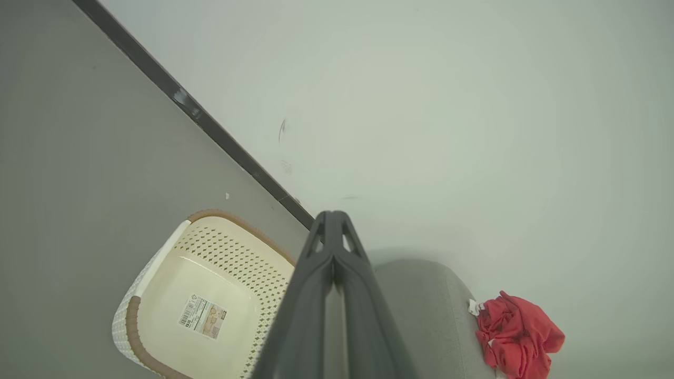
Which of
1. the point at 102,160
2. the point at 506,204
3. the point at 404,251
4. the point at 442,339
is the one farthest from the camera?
the point at 404,251

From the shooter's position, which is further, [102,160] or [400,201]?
[400,201]

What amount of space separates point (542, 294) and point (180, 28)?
1.24m

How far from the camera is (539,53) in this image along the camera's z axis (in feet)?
1.42

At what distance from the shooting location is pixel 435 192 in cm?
65.5

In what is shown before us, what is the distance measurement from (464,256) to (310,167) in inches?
20.92

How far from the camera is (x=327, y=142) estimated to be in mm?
616

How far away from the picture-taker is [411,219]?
72.4 cm

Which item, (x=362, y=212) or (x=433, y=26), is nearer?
(x=433, y=26)

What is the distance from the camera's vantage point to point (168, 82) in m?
0.57

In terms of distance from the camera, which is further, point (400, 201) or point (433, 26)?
point (400, 201)

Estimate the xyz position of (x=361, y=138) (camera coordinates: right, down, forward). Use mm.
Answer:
(58, -102, 595)

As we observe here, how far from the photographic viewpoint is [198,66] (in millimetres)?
546

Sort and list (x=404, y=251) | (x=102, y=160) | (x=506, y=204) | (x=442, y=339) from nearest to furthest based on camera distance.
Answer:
(x=102, y=160) → (x=442, y=339) → (x=506, y=204) → (x=404, y=251)

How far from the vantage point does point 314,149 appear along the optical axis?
63.4 centimetres

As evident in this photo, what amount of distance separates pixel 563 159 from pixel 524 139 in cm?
10.3

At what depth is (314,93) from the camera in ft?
1.80

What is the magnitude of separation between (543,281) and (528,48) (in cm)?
72.9

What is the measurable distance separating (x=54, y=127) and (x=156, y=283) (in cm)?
29.8

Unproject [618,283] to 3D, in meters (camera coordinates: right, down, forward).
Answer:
(0.865, 0.305, 0.747)

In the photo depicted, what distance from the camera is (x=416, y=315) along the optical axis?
2.039 feet

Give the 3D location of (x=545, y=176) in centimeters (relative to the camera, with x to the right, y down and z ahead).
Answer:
(47.1, -1.6, 57.5)

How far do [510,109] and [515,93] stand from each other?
0.03 m
